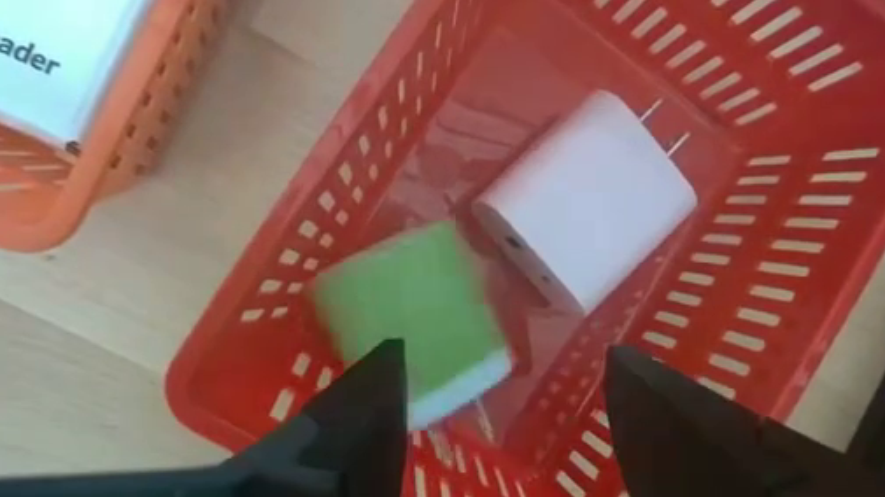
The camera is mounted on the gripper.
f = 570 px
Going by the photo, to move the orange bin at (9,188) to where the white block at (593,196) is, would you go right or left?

right

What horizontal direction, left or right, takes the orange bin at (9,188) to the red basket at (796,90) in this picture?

right

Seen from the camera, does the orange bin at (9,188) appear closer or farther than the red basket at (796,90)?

closer

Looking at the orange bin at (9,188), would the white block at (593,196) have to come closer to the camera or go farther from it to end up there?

closer

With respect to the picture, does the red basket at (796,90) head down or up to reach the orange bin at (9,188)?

down

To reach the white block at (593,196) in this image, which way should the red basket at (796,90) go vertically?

down

